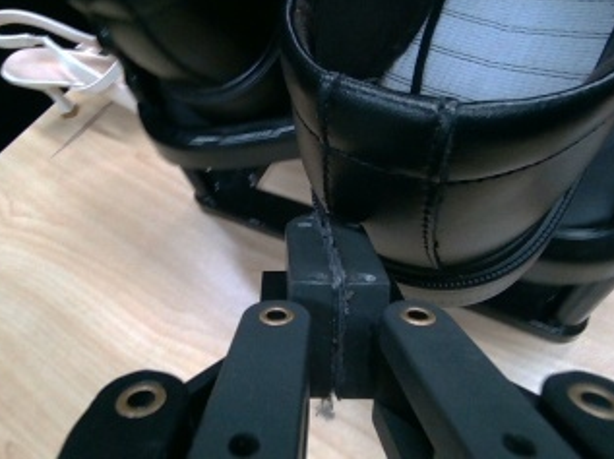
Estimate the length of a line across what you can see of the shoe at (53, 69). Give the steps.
Actual size ≈ 6.4 cm
Edges: (42, 90), (76, 31)
Size in the image = √((76 - 42)² + (90 - 31)²) = 68 px
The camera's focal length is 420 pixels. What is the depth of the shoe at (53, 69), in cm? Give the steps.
Depth = focal length · actual size / size in the image = 420 · 6.4 / 68 = 39.5 cm
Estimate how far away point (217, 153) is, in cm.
21.7
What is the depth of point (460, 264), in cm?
12.9
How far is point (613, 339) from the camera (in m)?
0.221
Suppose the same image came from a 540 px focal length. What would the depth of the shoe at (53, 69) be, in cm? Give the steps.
Depth = focal length · actual size / size in the image = 540 · 6.4 / 68 = 50.8 cm
